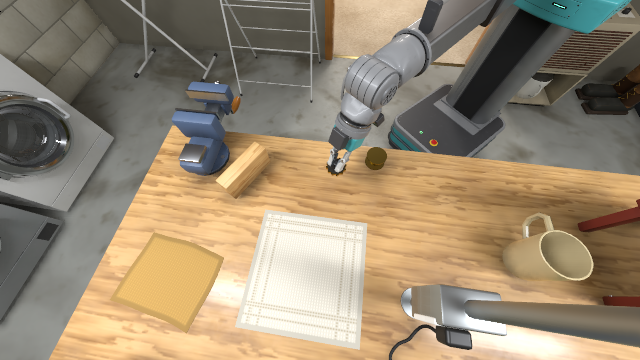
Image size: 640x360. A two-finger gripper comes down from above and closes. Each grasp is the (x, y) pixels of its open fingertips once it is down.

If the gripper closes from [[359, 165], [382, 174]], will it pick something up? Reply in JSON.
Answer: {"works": false, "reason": "slips"}

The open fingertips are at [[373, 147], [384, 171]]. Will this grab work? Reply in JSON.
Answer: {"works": true}

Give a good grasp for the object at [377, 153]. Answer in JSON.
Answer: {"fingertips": [[362, 156], [387, 164]]}

